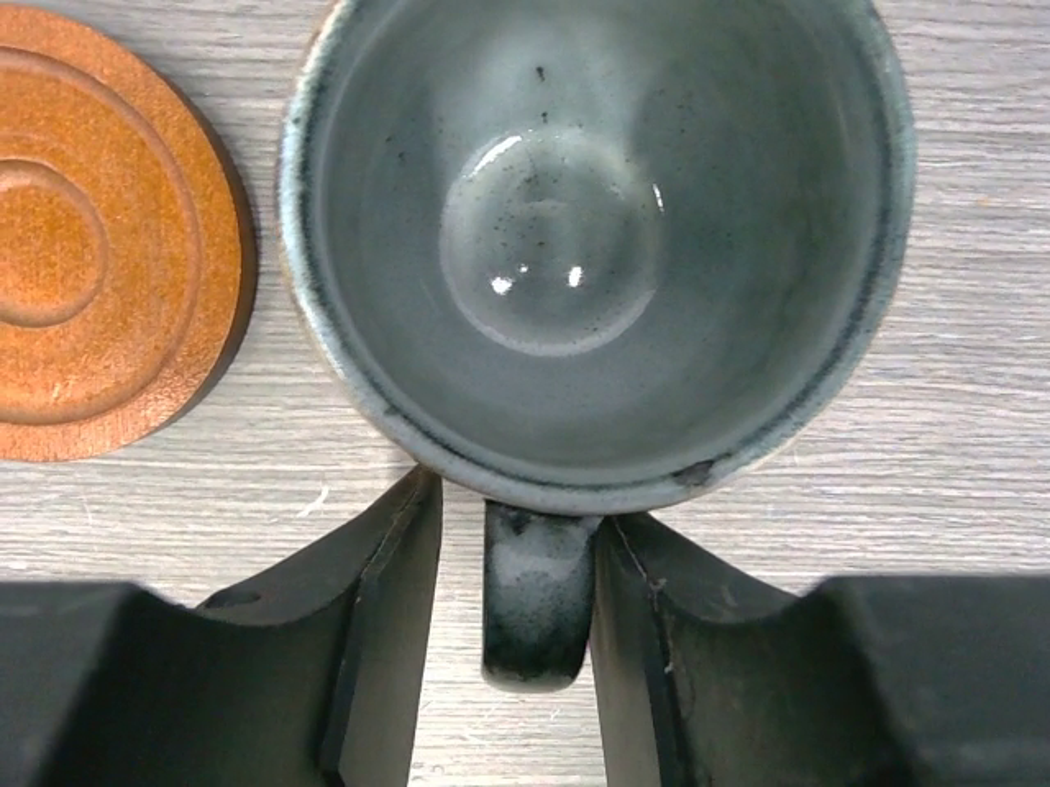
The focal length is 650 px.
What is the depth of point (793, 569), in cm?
19.0
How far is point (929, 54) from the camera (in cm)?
16.4
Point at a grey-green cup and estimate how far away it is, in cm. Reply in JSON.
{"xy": [596, 233], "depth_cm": 12.3}
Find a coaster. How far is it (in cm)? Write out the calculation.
Pixel: (128, 246)
Edges: (127, 53), (127, 443)
Size in pixels = 443 - 53 = 390 px
Real size ~ 9.4 cm
Depth = focal length * real size / size in pixels = 650 * 9.4 / 390 = 15.7 cm
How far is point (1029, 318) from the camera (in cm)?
17.8
